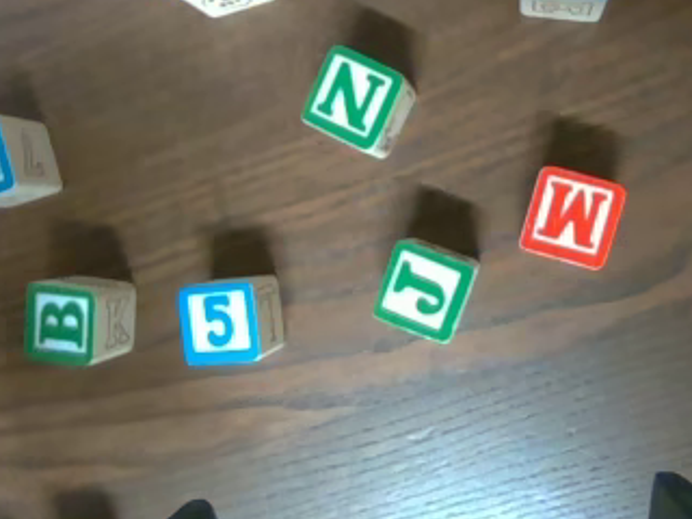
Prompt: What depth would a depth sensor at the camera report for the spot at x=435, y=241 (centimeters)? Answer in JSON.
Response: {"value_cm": 28}

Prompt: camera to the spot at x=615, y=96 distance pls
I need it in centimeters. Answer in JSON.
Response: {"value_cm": 26}

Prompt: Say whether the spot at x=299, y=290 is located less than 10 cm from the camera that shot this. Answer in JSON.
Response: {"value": false}

